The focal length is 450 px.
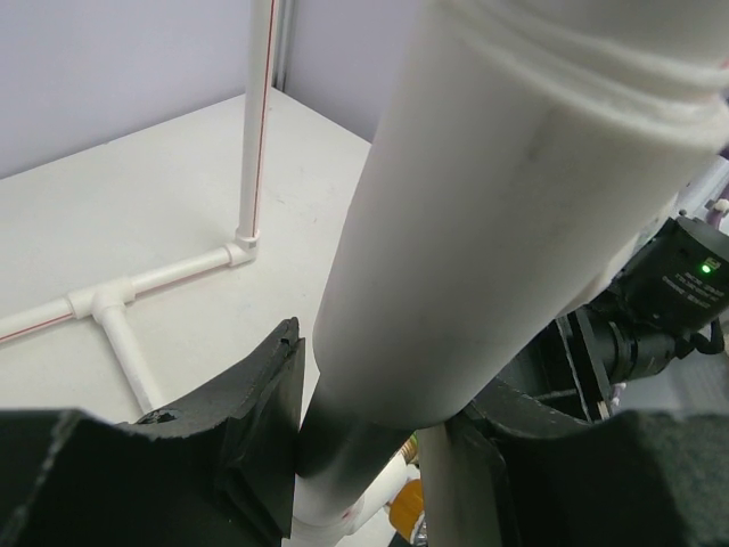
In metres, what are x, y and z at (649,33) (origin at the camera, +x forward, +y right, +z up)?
(0.044, 0.028, 0.024)

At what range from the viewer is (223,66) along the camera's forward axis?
0.815m

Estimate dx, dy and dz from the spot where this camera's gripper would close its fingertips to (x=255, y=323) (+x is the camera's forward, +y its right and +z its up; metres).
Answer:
(0.408, -0.137, -0.036)

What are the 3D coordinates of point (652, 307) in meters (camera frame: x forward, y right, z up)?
(0.276, 0.178, -0.016)

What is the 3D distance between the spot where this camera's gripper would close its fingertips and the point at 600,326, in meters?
0.192

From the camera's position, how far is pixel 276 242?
0.653m

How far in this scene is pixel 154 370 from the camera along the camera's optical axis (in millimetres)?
485

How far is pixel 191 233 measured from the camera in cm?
62.2

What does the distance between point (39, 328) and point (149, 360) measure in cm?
12.1

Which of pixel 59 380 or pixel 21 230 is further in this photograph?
pixel 21 230

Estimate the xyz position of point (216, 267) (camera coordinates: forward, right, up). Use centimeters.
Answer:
(58.5, -19.7, 1.8)

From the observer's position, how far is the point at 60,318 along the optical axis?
492mm

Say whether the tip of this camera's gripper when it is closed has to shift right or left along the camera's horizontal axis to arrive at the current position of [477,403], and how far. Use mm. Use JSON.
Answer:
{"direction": "right", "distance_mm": 22}

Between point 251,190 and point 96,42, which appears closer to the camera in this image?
point 251,190

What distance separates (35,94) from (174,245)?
0.265m

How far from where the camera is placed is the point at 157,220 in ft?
2.037

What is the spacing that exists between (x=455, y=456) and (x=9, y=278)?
60.4 cm

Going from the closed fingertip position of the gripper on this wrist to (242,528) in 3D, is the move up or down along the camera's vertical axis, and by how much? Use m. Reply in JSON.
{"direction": "down", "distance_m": 0.023}

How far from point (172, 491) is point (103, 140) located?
0.798 m

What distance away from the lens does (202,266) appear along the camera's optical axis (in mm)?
569

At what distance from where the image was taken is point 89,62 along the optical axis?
613 millimetres

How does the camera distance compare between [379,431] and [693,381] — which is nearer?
[379,431]

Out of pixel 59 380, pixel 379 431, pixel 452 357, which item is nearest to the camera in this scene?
pixel 452 357

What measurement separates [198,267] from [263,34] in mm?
301

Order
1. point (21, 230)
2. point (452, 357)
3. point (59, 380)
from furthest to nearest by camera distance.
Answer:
point (21, 230), point (59, 380), point (452, 357)

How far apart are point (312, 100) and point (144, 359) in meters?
0.676

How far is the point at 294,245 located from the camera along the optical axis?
25.96 inches
